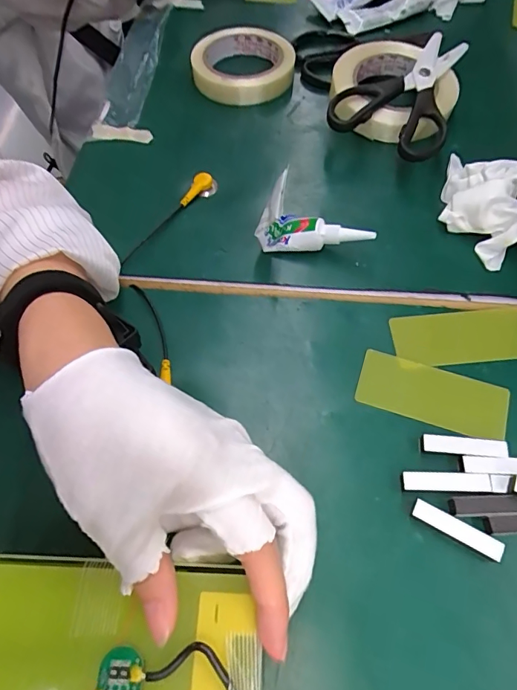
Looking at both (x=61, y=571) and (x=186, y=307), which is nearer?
(x=61, y=571)

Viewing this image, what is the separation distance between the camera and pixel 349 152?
45.6 centimetres

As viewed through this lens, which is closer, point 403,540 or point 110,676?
point 110,676

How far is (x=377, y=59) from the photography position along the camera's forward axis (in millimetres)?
491

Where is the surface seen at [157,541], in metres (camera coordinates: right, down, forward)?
(-0.041, 0.080, 0.186)

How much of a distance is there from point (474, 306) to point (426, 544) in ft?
0.58

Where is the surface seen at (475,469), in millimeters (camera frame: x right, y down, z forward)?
(132, 76, 279)

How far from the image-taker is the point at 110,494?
178 millimetres

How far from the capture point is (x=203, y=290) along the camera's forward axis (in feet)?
1.19

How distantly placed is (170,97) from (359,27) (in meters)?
0.27

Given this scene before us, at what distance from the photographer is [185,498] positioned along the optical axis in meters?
0.18

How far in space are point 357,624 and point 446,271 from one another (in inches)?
10.09

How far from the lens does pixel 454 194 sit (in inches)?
15.47

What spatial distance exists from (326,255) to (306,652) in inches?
10.78

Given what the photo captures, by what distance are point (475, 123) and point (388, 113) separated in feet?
0.59

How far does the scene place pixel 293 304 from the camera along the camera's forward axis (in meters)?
0.35

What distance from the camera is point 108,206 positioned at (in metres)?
0.40

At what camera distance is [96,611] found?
0.19 m

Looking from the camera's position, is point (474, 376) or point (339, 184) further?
point (339, 184)

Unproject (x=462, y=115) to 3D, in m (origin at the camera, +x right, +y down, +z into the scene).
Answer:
(0.242, -0.272, 0.544)

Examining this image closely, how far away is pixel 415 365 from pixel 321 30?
46.6cm

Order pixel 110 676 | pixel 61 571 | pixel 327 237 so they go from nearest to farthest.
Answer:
1. pixel 110 676
2. pixel 61 571
3. pixel 327 237

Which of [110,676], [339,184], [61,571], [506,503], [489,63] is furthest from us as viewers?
[489,63]
